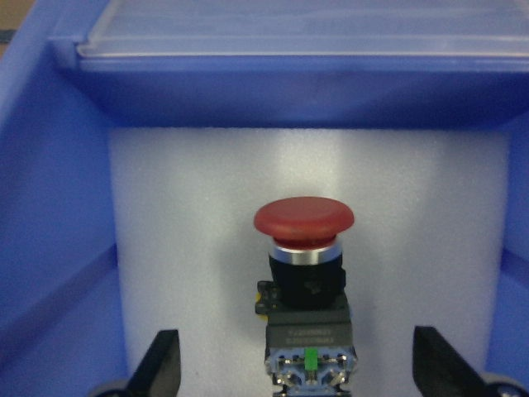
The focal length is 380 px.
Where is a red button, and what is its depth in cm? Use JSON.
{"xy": [300, 222], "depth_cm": 15.0}
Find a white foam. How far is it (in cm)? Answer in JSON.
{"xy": [423, 192], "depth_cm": 17.5}
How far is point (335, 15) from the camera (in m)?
0.142
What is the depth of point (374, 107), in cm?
15.7
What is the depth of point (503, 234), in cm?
17.6
